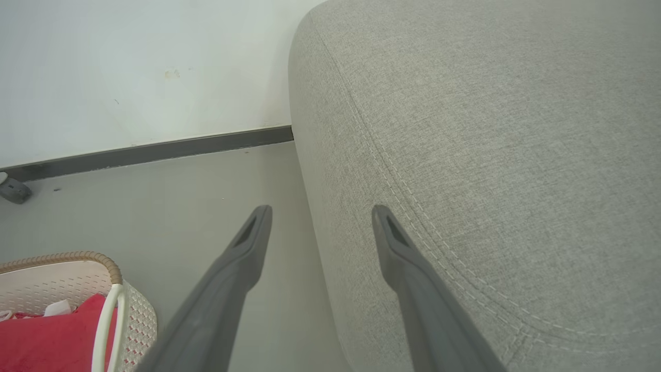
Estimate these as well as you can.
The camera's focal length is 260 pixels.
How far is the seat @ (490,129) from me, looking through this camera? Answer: 16.1 centimetres from the camera.
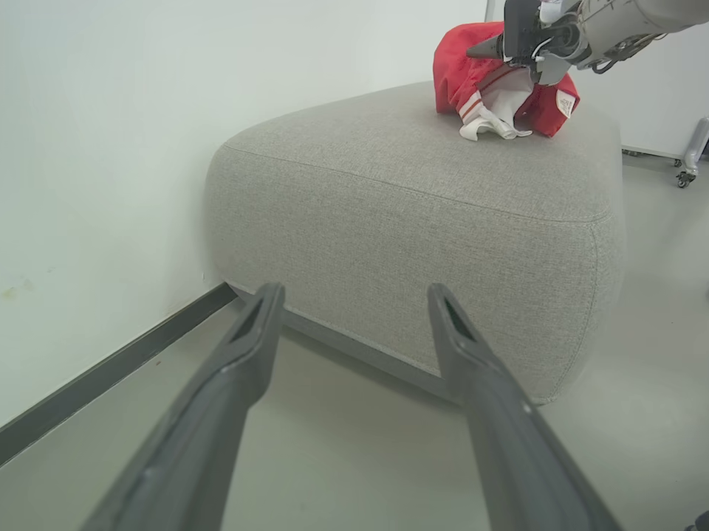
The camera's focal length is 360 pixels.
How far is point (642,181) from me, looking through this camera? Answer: 144.6 centimetres from the camera.
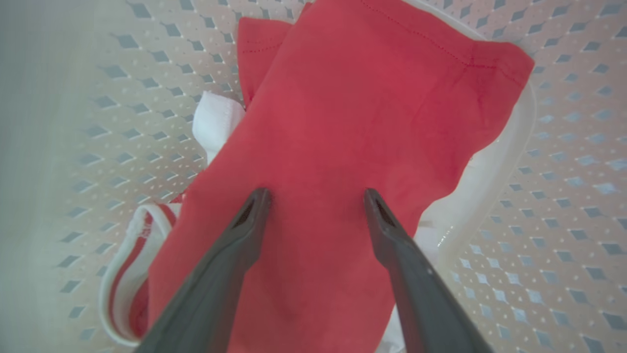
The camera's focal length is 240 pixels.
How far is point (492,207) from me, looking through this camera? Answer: 14.9 centimetres from the camera.
